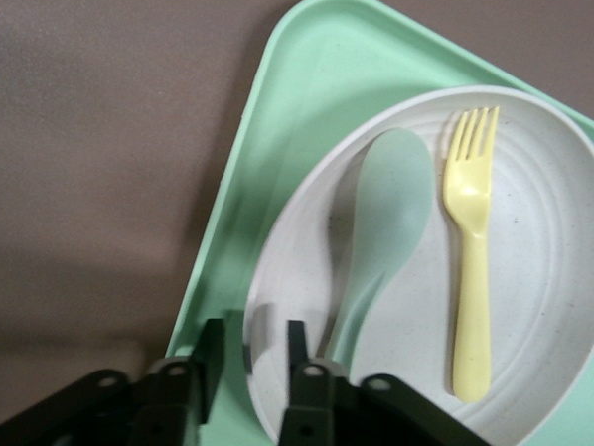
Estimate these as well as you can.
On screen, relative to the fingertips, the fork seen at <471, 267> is higher.
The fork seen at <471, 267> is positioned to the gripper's right.
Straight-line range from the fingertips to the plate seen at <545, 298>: 16 centimetres.
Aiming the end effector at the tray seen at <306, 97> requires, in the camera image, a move up.
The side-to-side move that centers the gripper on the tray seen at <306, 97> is 2 centimetres right.
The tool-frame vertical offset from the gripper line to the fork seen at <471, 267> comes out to 4 centimetres up.
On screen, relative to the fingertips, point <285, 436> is lower.
